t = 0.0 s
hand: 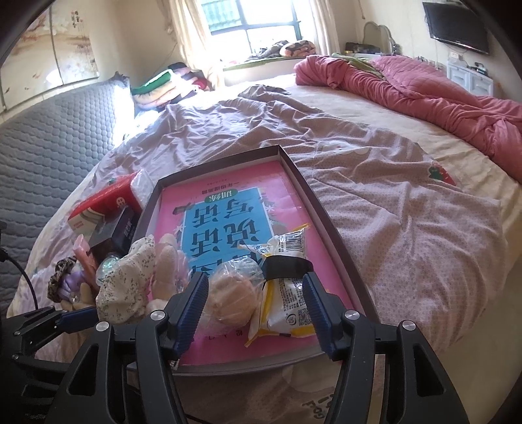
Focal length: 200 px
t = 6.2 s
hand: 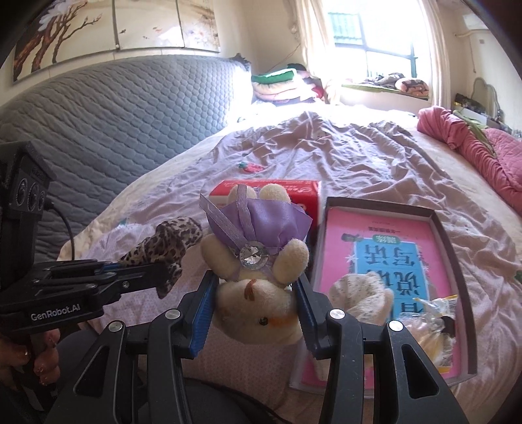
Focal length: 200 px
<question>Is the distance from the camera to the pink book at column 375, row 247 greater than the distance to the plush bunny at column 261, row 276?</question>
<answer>Yes</answer>
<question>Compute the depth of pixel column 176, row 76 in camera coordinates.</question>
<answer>Roughly 0.790 m</answer>
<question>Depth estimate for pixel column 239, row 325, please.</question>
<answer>Roughly 0.095 m</answer>
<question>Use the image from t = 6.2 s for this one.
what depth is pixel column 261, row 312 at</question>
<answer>Roughly 0.090 m</answer>
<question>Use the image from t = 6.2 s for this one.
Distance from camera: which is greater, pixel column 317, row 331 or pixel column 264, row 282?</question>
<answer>Pixel column 264, row 282</answer>
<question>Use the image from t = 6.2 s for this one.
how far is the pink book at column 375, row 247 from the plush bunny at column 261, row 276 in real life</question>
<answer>Roughly 0.247 m</answer>
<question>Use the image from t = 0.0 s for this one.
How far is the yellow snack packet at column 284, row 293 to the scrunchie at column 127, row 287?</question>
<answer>Roughly 0.115 m</answer>
